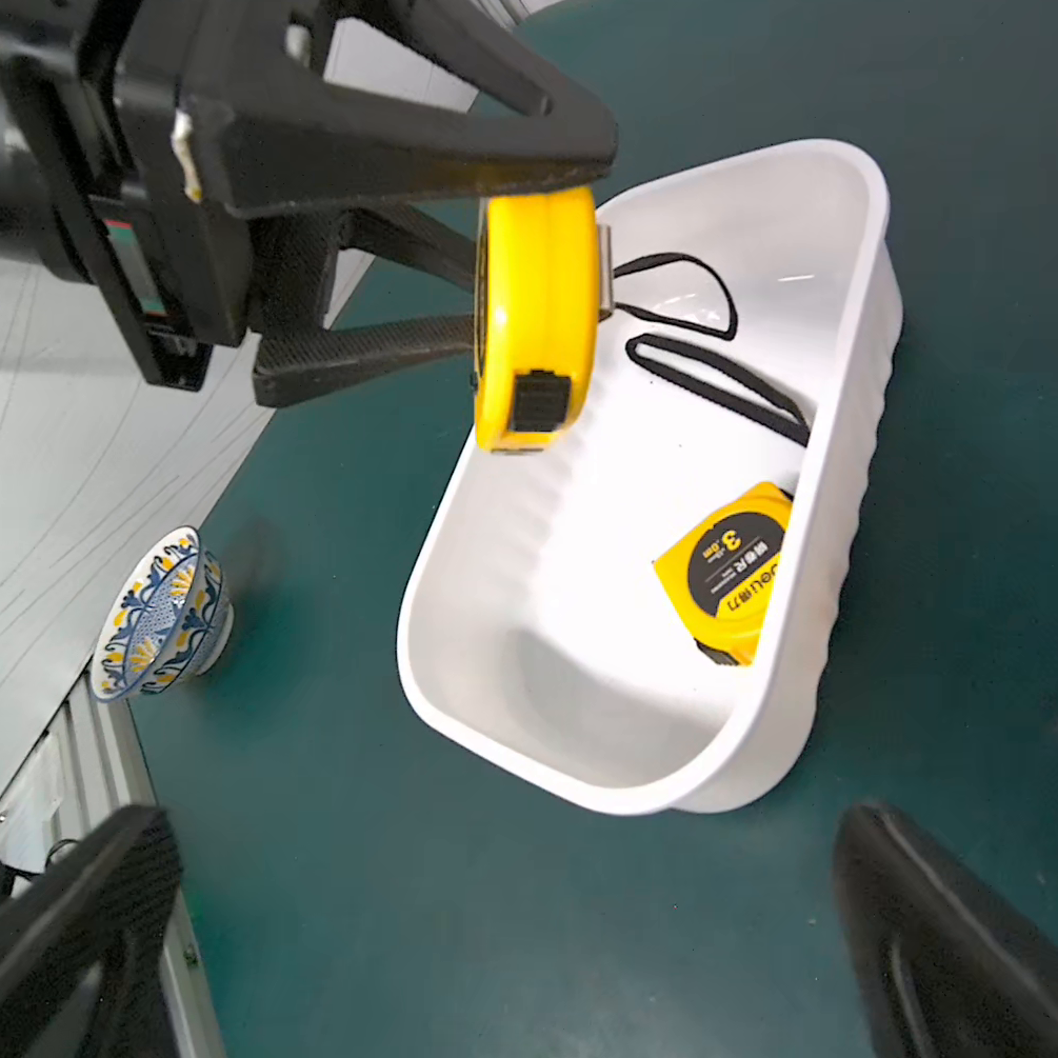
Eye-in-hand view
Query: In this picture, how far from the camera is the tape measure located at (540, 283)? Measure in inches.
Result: 5.5 inches
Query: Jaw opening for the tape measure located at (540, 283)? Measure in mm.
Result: 25 millimeters
